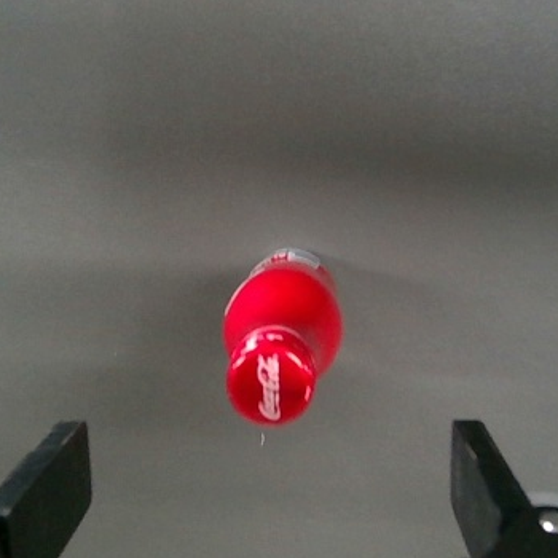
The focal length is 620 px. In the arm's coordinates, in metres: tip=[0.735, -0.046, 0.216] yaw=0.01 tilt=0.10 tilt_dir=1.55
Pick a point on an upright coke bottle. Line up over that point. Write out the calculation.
Upright coke bottle: pixel (284, 340)
Where the gripper would land: (272, 382)
Gap right in the image: about 0.003 m
Gap up in the image: about 0.012 m
Image right, in the arm's axes = (cos(yaw), sin(yaw)) = (cos(0.01), sin(0.01)) = (1.000, 0.010)
Image up, in the arm's axes = (-sin(yaw), cos(yaw)) = (-0.010, 1.000)
Move = gap right * image right + gap up * image up = 0.003 * (1.000, 0.010) + 0.012 * (-0.010, 1.000) = (0.003, 0.012) m
Target = tip + move = (0.735, -0.046) + (0.003, 0.012) = (0.738, -0.034) m
Distance to move = sqrt(0.003^2 + 0.012^2) = 0.012 m
Lined up before moving (within 0.02 m)? 0.012 < 0.02, so yes
